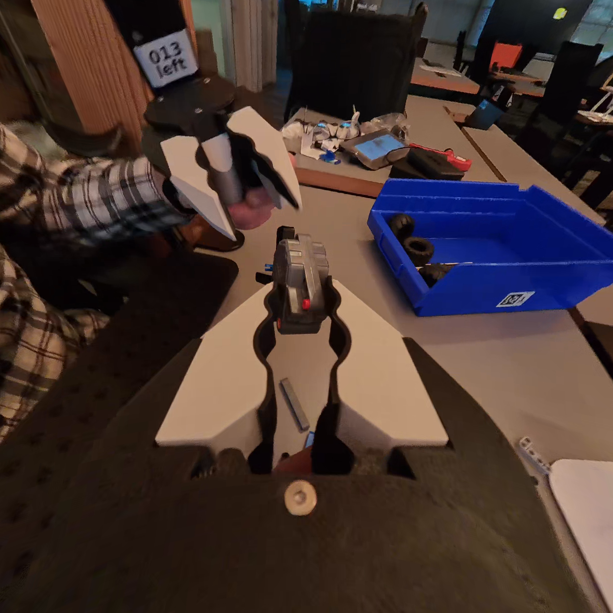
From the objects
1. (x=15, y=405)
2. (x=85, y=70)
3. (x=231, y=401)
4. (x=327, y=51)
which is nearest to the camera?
(x=231, y=401)

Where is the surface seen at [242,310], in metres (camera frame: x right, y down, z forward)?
(-0.025, 0.002, 0.107)

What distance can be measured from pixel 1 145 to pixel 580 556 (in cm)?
65.4

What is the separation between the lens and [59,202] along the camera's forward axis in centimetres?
33.0

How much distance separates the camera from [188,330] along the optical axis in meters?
0.298

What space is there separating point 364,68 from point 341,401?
106.5cm

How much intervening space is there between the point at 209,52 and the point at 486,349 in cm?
422.0

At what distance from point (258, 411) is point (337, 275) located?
362 mm

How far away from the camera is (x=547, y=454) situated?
0.270 metres

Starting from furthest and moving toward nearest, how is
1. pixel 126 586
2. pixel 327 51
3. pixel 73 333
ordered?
pixel 327 51
pixel 73 333
pixel 126 586

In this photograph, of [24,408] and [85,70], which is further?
[85,70]

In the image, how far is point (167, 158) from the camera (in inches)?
7.39

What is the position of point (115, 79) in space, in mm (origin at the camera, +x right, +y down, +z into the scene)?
(-314, -371, 446)

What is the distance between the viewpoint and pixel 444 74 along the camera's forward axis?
1.526 metres

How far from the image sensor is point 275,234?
0.471m

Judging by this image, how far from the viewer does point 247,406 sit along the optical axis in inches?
2.73

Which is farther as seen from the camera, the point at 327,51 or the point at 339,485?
the point at 327,51

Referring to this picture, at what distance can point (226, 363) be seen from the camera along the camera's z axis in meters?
0.082

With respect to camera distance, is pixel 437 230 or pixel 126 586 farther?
pixel 437 230

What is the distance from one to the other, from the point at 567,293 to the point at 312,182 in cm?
49.3

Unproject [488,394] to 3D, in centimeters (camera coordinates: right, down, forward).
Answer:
(20.4, 9.9, 30.8)

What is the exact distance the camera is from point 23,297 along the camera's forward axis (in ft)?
0.892

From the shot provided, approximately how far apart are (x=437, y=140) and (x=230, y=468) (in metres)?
1.083
